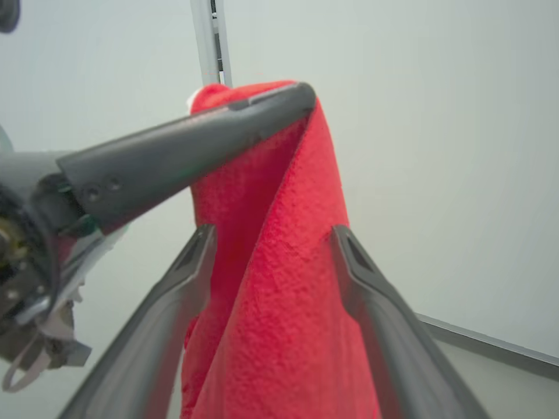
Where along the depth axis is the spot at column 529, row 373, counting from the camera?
About 24.3 in.

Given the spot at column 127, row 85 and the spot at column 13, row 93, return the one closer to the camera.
The spot at column 13, row 93.

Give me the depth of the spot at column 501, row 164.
About 19.8 in.

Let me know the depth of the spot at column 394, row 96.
About 21.5 in.

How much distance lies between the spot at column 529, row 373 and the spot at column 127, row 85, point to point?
About 40.5 in.

